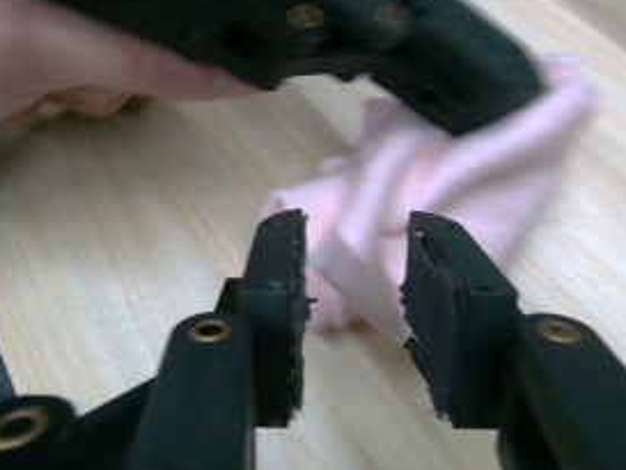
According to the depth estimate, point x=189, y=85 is twelve centimetres from the camera.
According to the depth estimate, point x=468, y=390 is seven centimetres from the camera.
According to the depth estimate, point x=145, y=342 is sixteen centimetres from the camera.
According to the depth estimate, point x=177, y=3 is nine centimetres from the camera.
